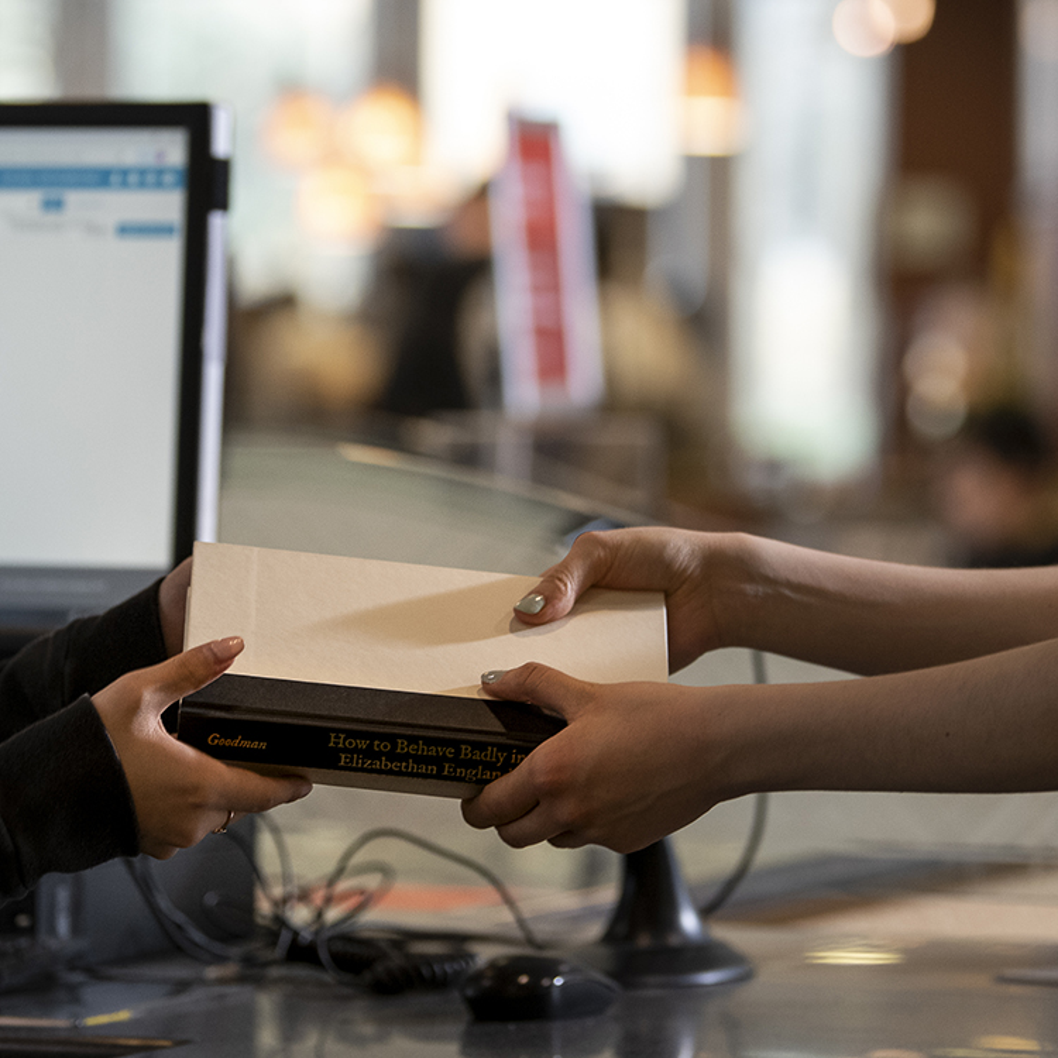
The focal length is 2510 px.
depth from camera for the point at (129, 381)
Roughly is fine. 1.5 metres from the camera.
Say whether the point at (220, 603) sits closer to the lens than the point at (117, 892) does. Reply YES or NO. YES.
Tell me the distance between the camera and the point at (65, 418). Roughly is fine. 1.5 metres, roughly.
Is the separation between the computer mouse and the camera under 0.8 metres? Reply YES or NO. NO.
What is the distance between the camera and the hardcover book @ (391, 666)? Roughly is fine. Maybe 1.2 metres.
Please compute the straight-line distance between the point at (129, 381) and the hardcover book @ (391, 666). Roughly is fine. Around 0.3 metres, point to point.
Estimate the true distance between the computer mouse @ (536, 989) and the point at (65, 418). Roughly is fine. Around 0.4 metres, point to point.
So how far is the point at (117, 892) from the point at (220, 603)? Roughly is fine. About 0.4 metres, straight-line.
